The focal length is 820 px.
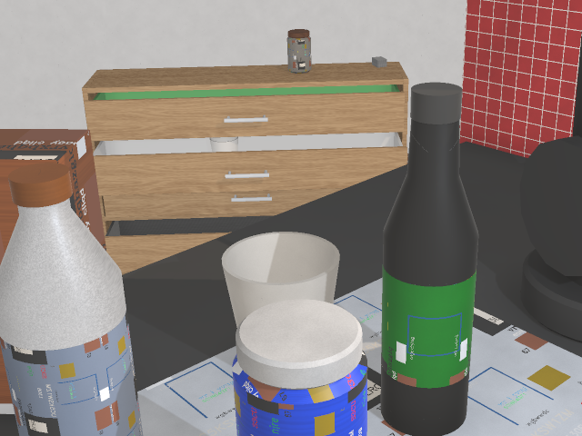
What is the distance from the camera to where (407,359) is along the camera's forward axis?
1.730ft

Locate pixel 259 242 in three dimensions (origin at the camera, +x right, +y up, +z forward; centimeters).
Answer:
(-2.4, -1.8, 63.2)

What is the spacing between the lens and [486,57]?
40.96 inches

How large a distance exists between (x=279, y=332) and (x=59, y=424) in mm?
141

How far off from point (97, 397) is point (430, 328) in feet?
0.67

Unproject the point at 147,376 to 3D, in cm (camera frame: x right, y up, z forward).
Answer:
(-10.9, -12.1, 62.9)

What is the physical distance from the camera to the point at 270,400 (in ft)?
1.26

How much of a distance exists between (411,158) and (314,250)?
0.519 feet

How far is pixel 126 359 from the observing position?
0.47m

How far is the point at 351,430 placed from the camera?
0.40 metres

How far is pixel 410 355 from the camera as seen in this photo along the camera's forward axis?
525mm

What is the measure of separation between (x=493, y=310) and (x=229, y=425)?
0.26 m

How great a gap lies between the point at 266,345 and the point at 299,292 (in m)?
0.17

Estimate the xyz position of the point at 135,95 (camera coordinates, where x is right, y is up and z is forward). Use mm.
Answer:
(-460, 363, 2460)

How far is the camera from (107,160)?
7.319ft

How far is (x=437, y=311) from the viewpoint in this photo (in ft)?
1.67

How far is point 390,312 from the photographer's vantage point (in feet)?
1.73
